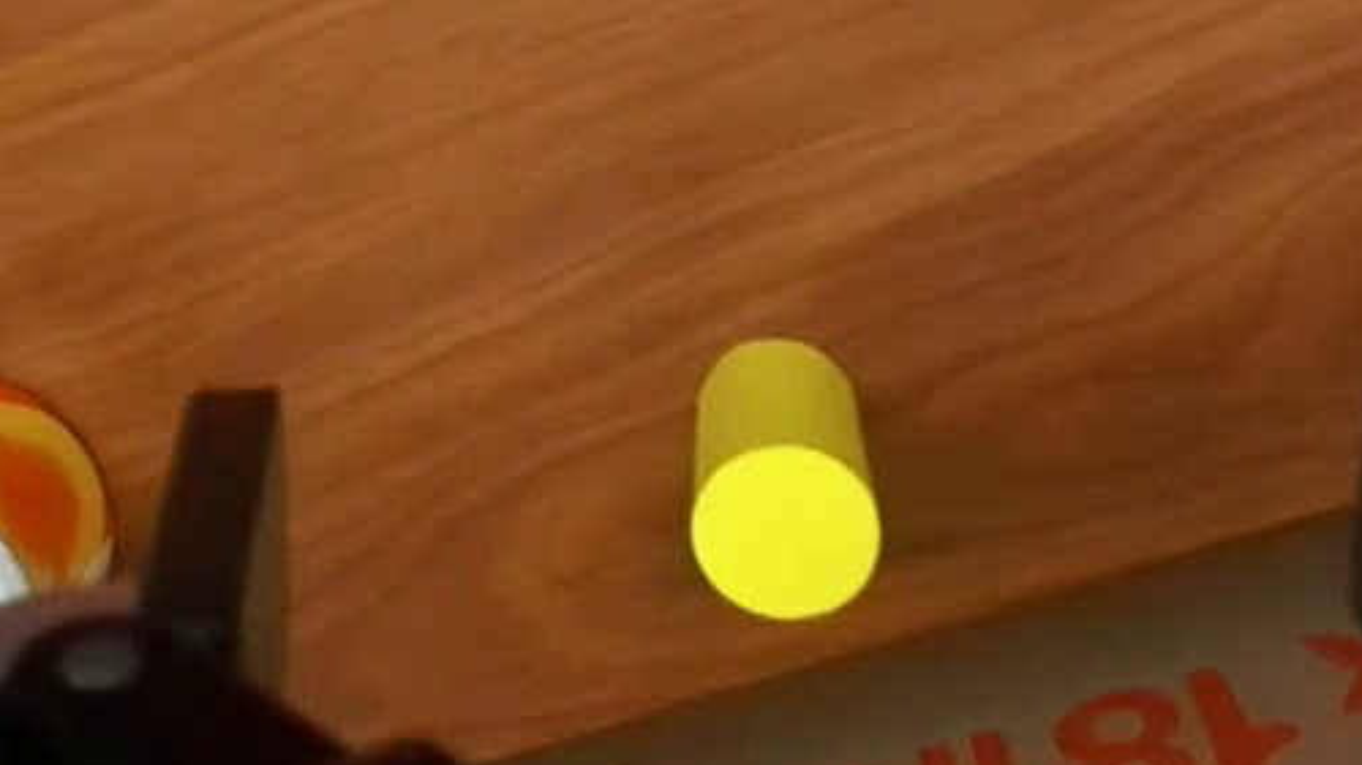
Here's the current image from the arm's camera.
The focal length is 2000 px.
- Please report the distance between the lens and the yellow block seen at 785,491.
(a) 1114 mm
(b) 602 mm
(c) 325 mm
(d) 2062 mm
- (c) 325 mm
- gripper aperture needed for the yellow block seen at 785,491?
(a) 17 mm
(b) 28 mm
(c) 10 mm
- (b) 28 mm
